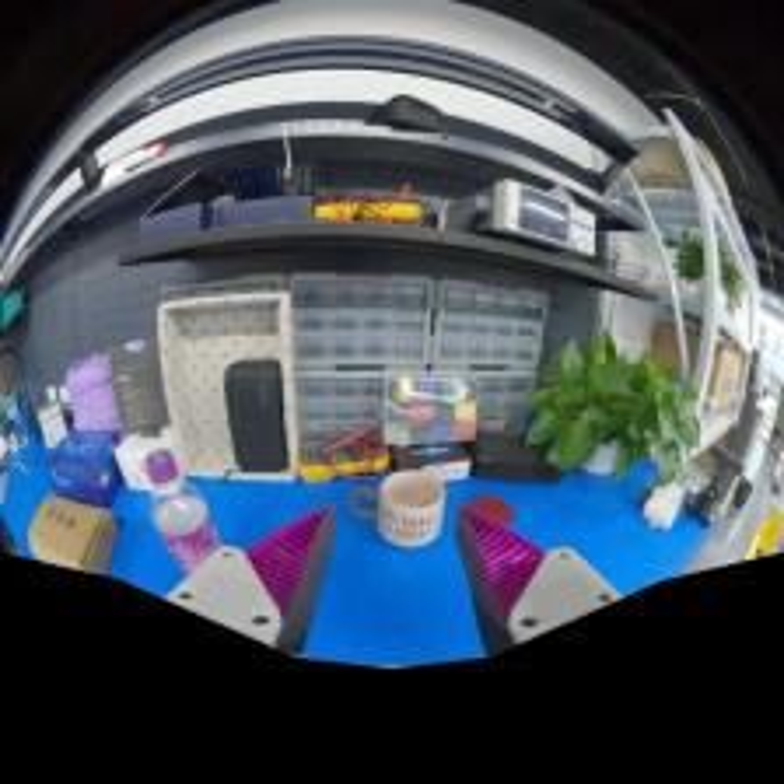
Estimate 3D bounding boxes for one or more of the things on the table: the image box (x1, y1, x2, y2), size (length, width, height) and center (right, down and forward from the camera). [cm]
- beige mug: [350, 469, 444, 546], [13.1, 9.4, 8.8], [1.2, 18.0, 44.2] cm

